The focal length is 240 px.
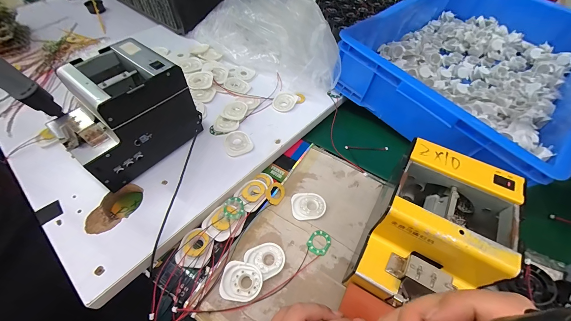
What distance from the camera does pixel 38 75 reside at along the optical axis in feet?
1.936

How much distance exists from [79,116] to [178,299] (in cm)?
29.4

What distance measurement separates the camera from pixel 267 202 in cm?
42.2

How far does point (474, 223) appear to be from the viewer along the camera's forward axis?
31.3cm

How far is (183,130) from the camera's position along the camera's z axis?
42.9 cm

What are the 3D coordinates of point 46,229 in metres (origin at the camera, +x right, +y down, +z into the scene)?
(-0.355, 0.103, 0.362)

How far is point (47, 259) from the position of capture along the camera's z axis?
15.60 inches

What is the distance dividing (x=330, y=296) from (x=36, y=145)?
1.874 feet

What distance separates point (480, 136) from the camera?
15.01 inches

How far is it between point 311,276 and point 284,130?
26.5 cm

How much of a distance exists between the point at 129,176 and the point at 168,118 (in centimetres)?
11.2

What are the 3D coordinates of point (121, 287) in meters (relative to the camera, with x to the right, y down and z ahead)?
(-0.221, 0.171, 0.328)

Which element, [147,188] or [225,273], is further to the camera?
[147,188]

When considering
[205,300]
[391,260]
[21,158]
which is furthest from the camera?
[21,158]

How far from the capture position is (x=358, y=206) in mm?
419

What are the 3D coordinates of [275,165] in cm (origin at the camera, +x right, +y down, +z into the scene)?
(-1.9, 1.0, 46.5)

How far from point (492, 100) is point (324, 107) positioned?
1.166ft

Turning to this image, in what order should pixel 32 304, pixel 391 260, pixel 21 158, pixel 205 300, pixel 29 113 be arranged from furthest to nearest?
pixel 29 113 → pixel 21 158 → pixel 32 304 → pixel 205 300 → pixel 391 260

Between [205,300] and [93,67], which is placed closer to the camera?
[205,300]

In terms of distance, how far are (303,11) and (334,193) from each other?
0.348m

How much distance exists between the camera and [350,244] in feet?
1.245

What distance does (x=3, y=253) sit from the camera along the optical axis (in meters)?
0.360

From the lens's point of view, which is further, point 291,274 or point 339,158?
point 339,158
